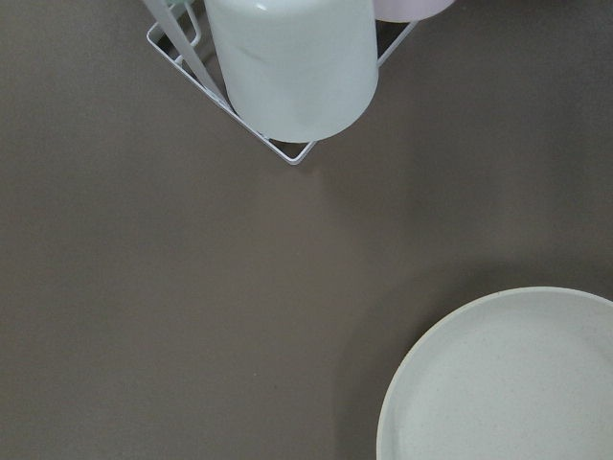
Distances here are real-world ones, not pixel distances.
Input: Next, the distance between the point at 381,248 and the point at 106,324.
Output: They're about 194 mm apart.
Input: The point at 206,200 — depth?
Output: 305 mm from the camera.
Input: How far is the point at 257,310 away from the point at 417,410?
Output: About 124 mm.
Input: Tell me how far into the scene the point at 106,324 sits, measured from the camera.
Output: Close to 304 mm.
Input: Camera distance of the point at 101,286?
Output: The point at 101,286 sits about 305 mm away.
